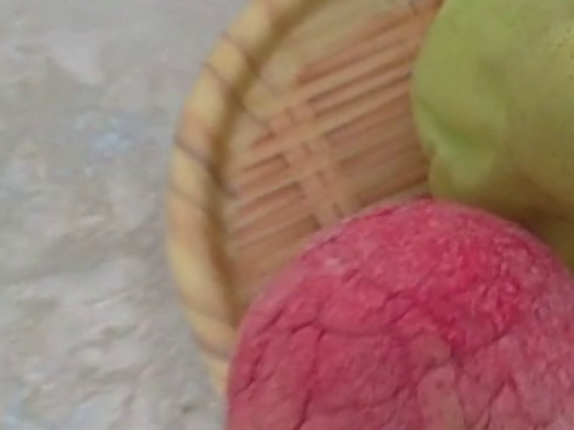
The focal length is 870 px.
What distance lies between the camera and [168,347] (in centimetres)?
18.3

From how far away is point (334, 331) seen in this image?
0.356 feet

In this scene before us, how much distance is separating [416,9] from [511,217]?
0.205ft

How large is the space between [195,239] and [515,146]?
70 mm

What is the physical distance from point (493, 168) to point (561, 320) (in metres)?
0.028

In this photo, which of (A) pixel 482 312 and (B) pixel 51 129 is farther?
(B) pixel 51 129

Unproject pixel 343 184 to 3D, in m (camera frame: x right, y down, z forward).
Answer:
(0.011, -0.006, 0.171)

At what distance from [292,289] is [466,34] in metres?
0.053

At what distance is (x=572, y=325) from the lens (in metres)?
0.107

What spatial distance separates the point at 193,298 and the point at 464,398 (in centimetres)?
7.1

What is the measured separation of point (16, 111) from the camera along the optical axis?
0.195 meters

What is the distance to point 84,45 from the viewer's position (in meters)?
0.197

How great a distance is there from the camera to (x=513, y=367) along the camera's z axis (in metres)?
0.101

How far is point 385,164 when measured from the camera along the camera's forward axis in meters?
0.173

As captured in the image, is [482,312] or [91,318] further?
[91,318]

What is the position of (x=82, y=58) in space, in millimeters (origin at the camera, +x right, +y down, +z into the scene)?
(-42, -33, 196)

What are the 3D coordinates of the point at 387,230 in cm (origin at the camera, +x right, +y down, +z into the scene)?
(1.4, 0.2, 11.6)

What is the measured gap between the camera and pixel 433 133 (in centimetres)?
14.5

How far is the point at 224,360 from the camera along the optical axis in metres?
0.158

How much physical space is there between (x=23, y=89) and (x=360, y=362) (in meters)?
0.119
